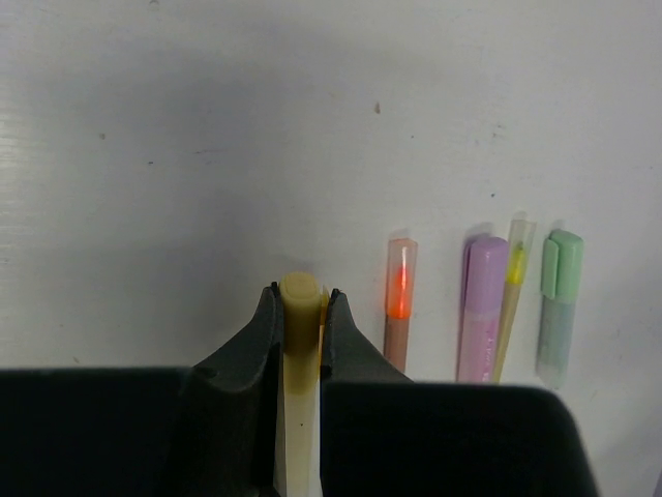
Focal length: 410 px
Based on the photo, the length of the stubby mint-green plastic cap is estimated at 0.046 meters.
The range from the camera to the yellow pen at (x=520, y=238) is 0.248 meters.
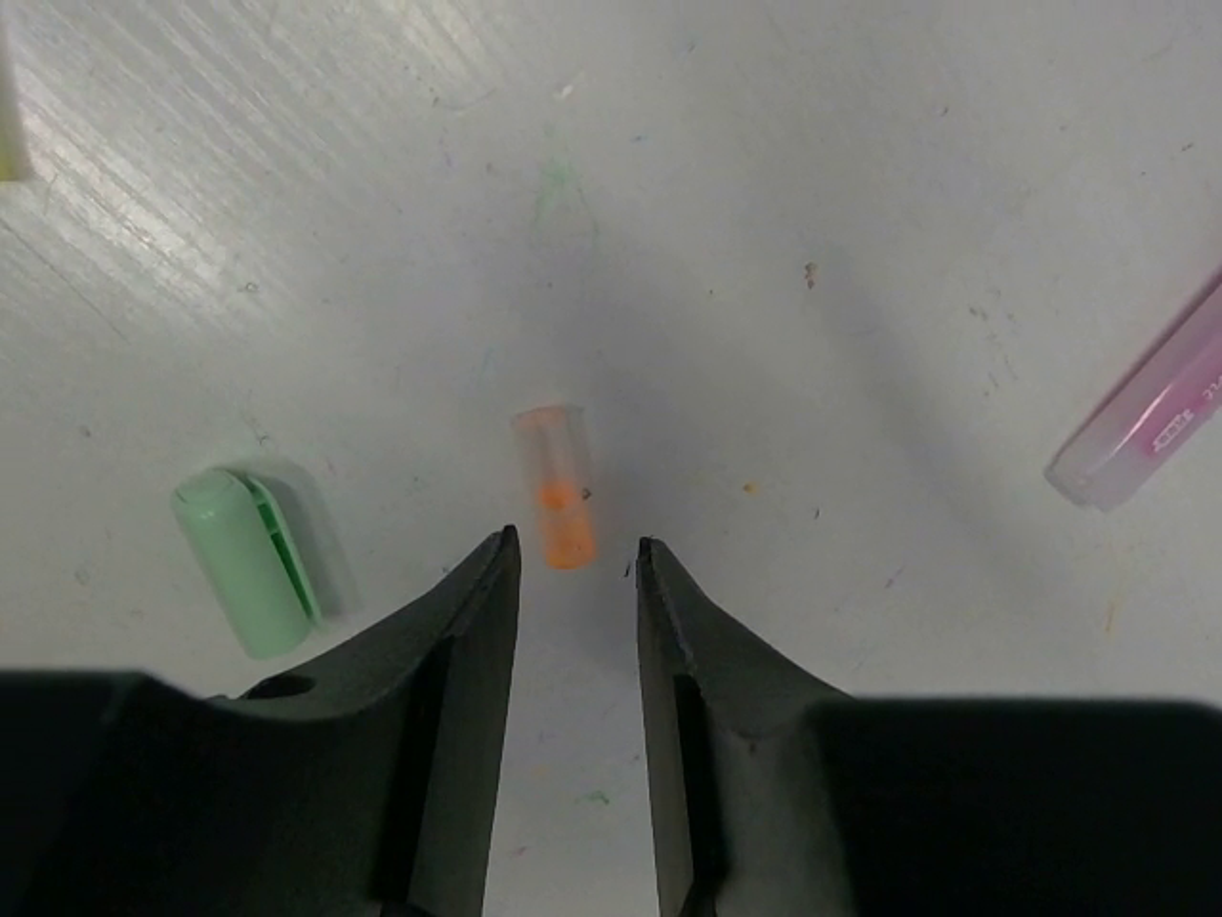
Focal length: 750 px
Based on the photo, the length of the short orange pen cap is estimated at 0.040 meters.
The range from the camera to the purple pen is 0.195 meters.
